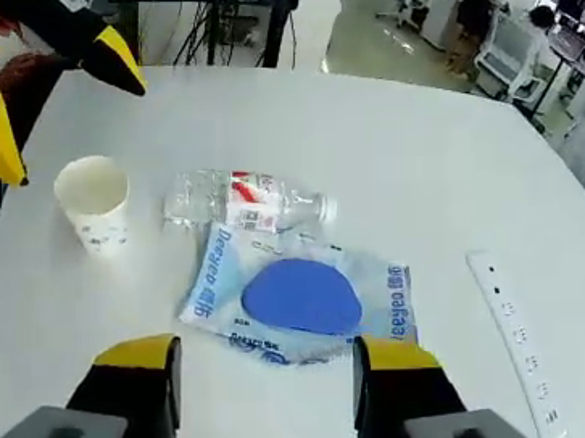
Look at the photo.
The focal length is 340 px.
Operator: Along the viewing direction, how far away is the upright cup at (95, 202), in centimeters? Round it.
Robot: 27 centimeters.
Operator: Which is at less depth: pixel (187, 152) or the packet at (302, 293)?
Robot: The packet at (302, 293).
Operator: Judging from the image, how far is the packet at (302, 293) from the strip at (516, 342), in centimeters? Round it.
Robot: 29 centimeters.
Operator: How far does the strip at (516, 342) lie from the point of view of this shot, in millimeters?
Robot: 338 millimeters.
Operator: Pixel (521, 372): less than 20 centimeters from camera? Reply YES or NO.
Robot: NO.
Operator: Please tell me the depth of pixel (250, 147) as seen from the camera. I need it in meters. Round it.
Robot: 0.45 meters.
